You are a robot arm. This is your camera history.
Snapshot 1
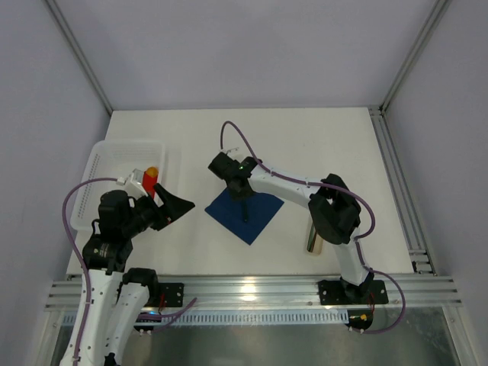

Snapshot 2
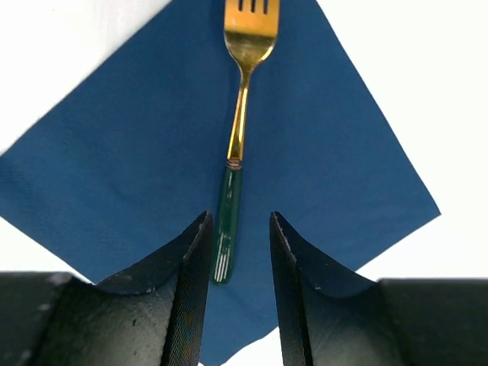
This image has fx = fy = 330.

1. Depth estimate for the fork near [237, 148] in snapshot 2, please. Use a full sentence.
The fork near [237, 148] in snapshot 2 is at a depth of 18.3 cm.
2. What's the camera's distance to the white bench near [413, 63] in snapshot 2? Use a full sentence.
In camera coordinates, the white bench near [413, 63] in snapshot 2 has a depth of 18.4 cm.
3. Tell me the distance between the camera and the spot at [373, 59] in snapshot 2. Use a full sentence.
The spot at [373, 59] in snapshot 2 is at a depth of 18.0 cm.
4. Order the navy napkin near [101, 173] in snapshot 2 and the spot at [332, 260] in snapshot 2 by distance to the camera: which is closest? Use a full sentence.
Comparing the navy napkin near [101, 173] in snapshot 2 and the spot at [332, 260] in snapshot 2, the smaller distance from the camera belongs to the spot at [332, 260] in snapshot 2.
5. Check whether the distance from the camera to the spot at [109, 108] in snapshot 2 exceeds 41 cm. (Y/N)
N
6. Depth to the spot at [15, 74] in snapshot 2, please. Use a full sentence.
The camera is separated from the spot at [15, 74] in snapshot 2 by 16.1 cm.
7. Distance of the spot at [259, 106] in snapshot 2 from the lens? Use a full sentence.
In camera coordinates, the spot at [259, 106] in snapshot 2 has a depth of 18.2 cm.
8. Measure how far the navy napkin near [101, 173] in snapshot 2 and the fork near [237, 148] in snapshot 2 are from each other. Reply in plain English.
Straight-line distance, the navy napkin near [101, 173] in snapshot 2 to the fork near [237, 148] in snapshot 2: 7.8 cm.
